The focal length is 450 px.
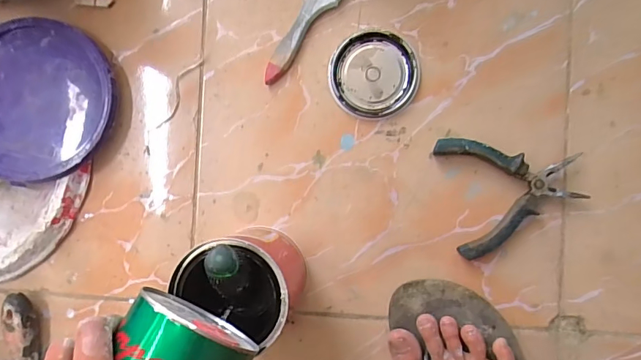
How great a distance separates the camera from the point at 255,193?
1.663 feet

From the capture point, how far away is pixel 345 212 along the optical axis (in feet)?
1.628

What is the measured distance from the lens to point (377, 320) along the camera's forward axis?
489 millimetres

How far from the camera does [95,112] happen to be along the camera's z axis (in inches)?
19.86

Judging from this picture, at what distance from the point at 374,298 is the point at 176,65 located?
0.347 metres

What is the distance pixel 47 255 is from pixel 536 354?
21.98 inches

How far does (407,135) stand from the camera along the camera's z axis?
0.493m

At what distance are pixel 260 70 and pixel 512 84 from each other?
276mm

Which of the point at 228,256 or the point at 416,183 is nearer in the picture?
the point at 228,256

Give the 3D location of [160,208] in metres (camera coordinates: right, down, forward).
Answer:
(-0.185, 0.033, 0.519)

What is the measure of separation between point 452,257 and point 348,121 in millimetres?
186

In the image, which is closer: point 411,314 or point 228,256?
point 228,256

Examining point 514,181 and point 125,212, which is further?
point 125,212

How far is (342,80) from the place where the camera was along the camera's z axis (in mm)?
498

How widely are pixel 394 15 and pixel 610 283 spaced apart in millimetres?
367

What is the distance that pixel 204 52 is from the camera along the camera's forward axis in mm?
518

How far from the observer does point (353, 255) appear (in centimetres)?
49.4

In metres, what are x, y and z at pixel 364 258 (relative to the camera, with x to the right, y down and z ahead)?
(0.048, 0.086, 0.492)

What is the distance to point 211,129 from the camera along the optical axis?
20.30 inches

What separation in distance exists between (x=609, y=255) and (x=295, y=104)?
372mm

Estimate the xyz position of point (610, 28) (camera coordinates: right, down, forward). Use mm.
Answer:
(307, -160, 475)
